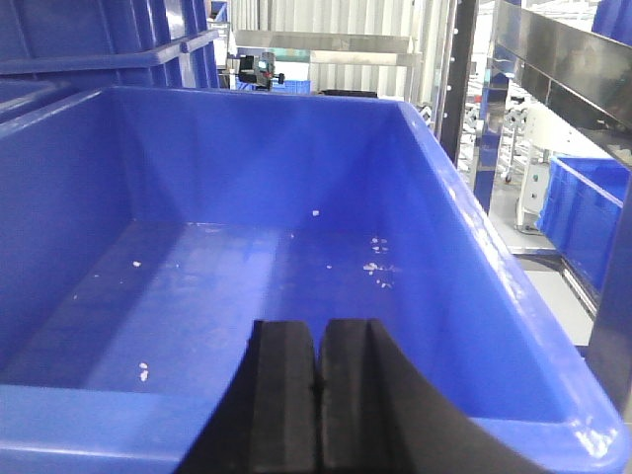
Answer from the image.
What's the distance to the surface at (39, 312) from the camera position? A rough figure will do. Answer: 43 cm.
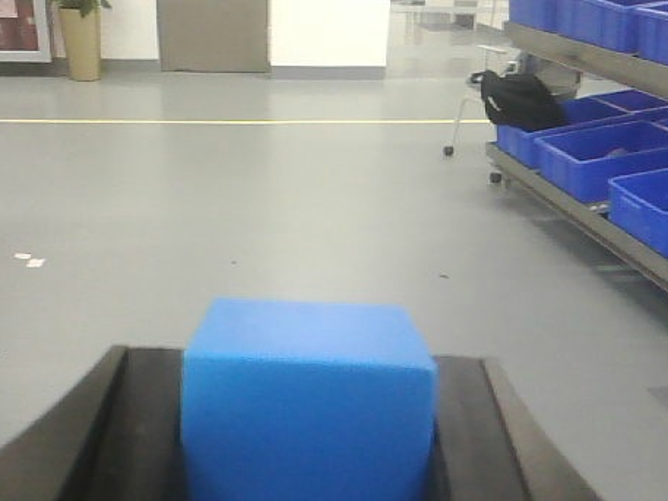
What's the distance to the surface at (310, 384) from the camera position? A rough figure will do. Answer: 9 cm.
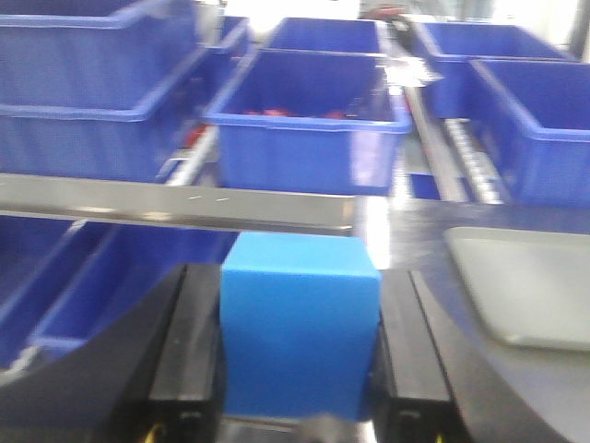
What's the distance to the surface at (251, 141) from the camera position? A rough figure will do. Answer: 82 cm.
